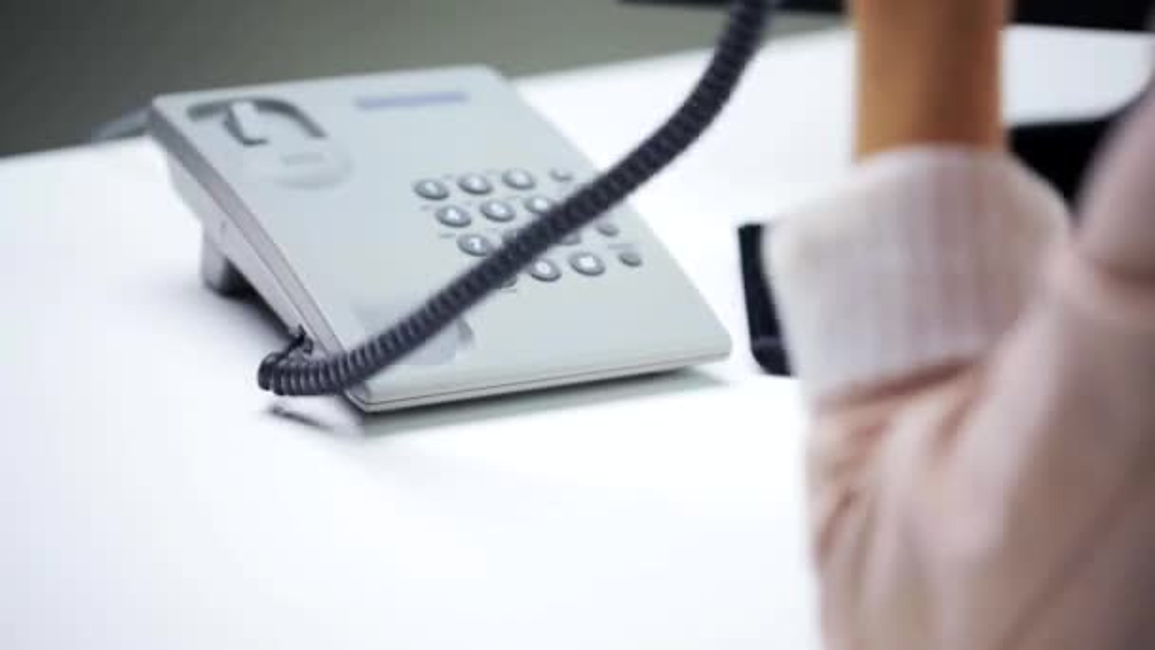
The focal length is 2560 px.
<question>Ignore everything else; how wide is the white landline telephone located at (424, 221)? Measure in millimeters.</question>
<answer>Around 138 mm.</answer>
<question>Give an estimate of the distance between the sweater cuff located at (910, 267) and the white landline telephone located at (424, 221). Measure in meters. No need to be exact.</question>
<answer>Around 0.37 m.</answer>
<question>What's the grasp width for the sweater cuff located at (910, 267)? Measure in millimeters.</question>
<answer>Around 77 mm.</answer>
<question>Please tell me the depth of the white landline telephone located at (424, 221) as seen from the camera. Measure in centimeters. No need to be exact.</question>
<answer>Around 100 cm.</answer>
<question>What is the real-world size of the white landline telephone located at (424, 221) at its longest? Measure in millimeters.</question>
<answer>Around 240 mm.</answer>
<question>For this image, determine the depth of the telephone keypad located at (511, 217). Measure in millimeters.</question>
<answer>Around 1003 mm.</answer>
